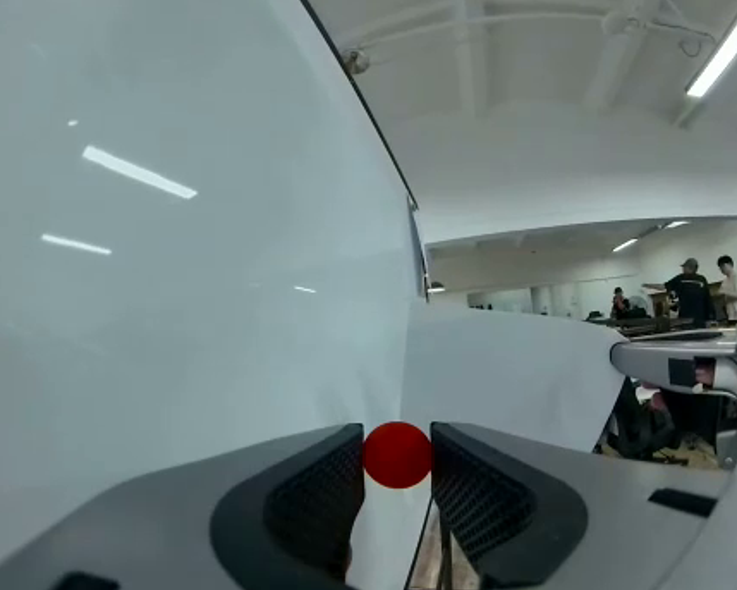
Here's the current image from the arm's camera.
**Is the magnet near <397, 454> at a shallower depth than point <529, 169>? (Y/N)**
Y

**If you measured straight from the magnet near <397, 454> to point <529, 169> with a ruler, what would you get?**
3491 millimeters

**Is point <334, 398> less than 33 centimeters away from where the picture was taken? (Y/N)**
Y

